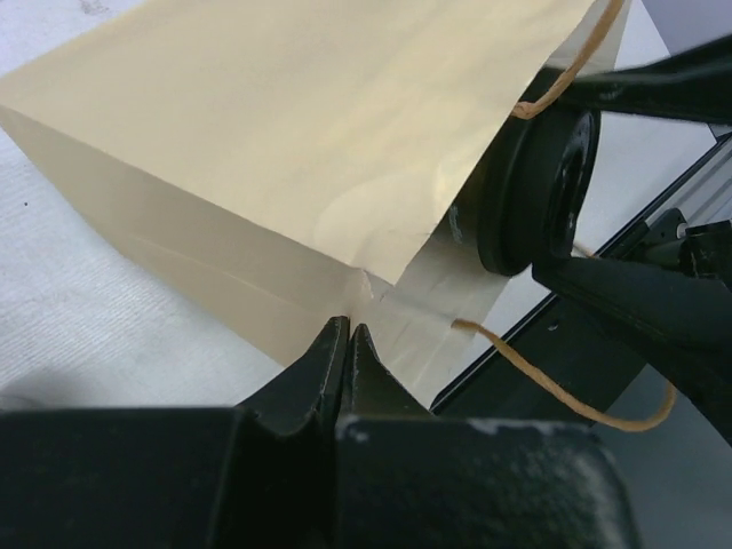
1. What depth would a depth sensor at the camera report for the point at (685, 299)?
6.9 inches
2. depth from camera for the point at (660, 315)
6.6 inches
3. Between the point at (45, 293) and the point at (586, 347), what's the distance?
20.5 inches
4. What's the camera depth reading for the point at (621, 444)?
20.0 inches
5. Please estimate how far the point at (621, 444) lies from the point at (685, 299).
16.3 inches
6. Find the distance between the point at (536, 264) and the point at (82, 231).
12.8 inches
